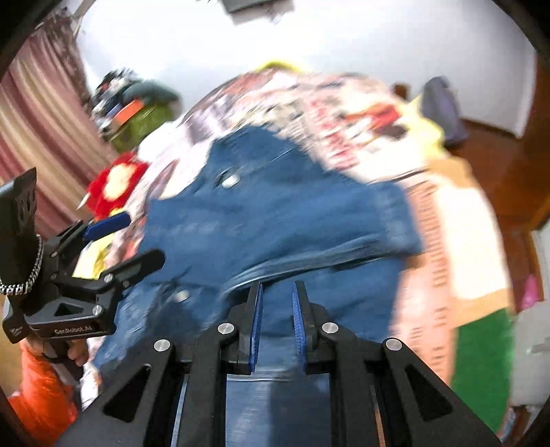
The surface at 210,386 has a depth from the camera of 4.6 cm.
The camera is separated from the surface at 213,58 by 110.5 cm.
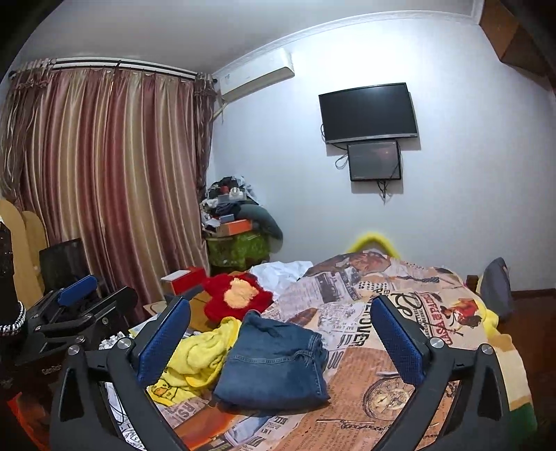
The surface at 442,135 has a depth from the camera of 111.3 cm.
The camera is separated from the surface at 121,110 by 127.8 cm.
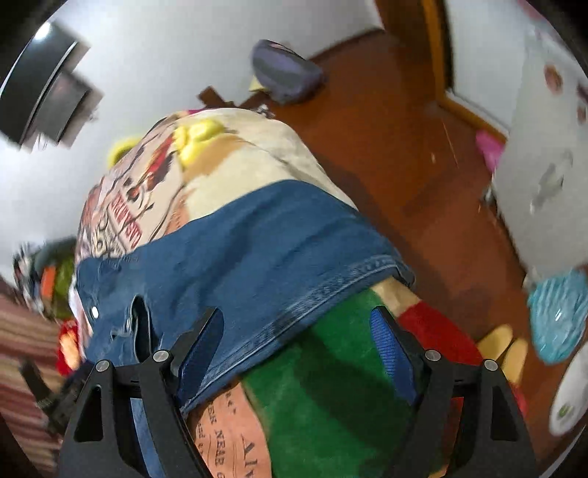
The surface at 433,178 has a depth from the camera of 67.9 cm.
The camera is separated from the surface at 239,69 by 108.0 cm.
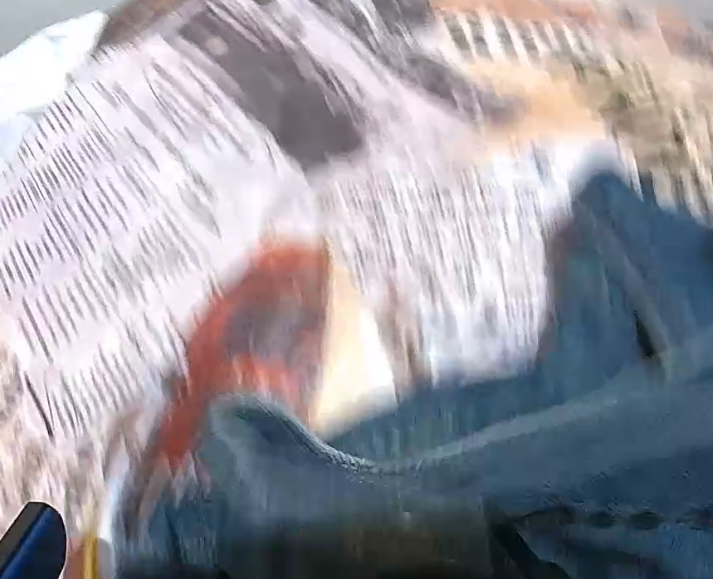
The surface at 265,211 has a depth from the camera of 25.0 cm.
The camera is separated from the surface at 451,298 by 19.2 cm.
